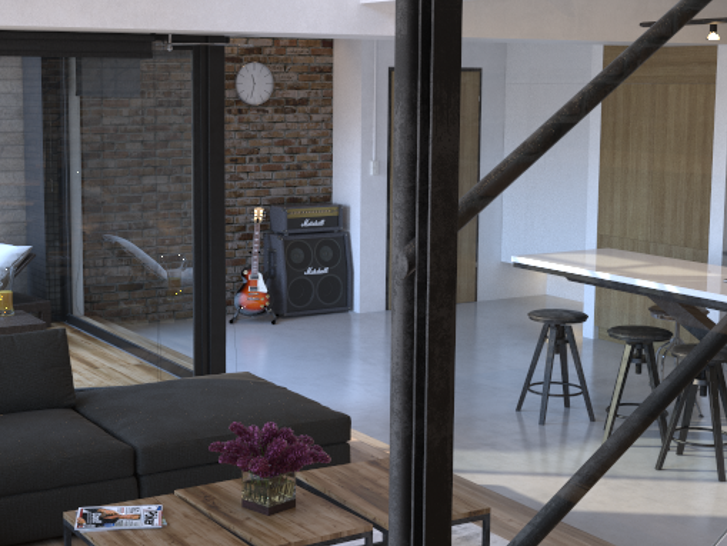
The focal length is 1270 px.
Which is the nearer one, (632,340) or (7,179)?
(632,340)

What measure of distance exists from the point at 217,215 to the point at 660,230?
6211mm

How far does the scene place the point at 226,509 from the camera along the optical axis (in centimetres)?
426

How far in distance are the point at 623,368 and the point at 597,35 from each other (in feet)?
0.98

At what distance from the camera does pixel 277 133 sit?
1092cm

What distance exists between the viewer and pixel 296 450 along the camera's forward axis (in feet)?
13.7

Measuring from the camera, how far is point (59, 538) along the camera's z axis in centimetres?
495

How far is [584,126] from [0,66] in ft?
20.5

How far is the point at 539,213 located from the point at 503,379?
144 mm

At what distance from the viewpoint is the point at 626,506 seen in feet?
3.89

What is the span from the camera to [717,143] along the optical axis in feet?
3.90

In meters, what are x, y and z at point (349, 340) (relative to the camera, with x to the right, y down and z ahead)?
(-0.11, 0.53, 9.87)

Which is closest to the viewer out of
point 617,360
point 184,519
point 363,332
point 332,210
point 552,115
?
point 552,115

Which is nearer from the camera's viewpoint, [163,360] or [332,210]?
[163,360]

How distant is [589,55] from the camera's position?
43.0 inches

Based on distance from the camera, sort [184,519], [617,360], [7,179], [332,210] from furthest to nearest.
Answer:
[332,210] → [7,179] → [184,519] → [617,360]

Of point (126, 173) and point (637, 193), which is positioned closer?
point (637, 193)

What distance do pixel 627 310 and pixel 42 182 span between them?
20.4ft

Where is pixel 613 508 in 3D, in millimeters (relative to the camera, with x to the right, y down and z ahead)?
(228, 215, 1178)

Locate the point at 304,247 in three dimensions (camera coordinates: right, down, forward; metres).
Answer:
(-0.50, -0.22, 10.84)

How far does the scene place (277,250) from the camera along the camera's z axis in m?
10.7

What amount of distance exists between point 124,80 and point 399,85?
20.4ft

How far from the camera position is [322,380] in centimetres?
853
